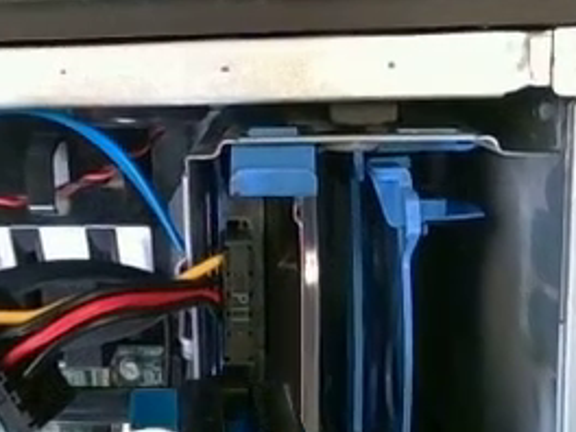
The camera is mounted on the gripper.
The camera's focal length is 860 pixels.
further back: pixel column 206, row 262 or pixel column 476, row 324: pixel column 476, row 324
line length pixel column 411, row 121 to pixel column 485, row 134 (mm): 14
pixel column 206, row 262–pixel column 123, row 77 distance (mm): 40
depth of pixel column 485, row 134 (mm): 167
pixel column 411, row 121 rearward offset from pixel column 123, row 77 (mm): 22
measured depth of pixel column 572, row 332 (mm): 159
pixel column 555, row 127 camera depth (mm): 162
